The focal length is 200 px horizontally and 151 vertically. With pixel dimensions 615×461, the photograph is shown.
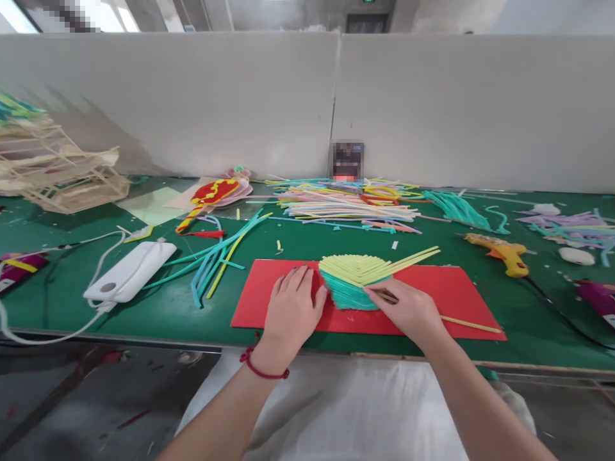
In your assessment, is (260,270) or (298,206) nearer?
(260,270)

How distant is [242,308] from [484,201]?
72.1cm

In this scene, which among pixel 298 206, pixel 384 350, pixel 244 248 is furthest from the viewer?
pixel 298 206

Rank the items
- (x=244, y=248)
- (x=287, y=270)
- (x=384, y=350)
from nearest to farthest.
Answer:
(x=384, y=350) → (x=287, y=270) → (x=244, y=248)

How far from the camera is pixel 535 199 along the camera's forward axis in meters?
0.57

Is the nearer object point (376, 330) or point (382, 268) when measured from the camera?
point (376, 330)

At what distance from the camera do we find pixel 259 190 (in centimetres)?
64.1

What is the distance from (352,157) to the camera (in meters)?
0.57

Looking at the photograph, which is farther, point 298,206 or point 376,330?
point 298,206

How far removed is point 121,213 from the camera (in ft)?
1.74

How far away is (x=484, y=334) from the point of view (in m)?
0.28

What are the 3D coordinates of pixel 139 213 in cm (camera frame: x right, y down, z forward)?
(-44.2, -5.8, 53.2)

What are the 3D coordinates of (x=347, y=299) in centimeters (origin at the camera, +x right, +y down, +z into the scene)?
(6.4, 14.6, 31.4)

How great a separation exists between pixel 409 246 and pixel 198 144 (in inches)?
26.92

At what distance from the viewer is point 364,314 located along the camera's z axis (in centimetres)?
30.1

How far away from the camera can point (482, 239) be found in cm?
41.4

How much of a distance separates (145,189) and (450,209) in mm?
916

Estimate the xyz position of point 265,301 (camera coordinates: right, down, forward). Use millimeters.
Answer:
(-66, 148, 313)

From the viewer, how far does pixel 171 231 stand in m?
0.47

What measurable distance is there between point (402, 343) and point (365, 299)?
0.09 m

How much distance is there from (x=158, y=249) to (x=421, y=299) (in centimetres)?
46.3

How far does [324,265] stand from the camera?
1.209 ft

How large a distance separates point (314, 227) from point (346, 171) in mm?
570
